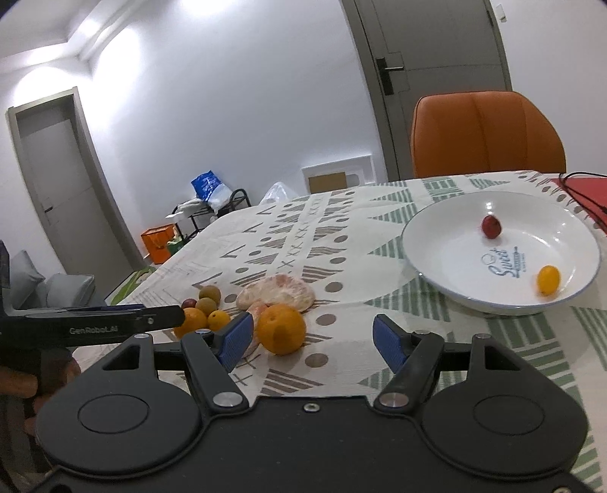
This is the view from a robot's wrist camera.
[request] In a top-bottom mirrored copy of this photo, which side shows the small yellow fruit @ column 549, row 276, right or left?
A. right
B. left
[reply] A. right
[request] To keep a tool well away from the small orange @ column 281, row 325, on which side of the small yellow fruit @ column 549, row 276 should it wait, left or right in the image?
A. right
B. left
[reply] A. right
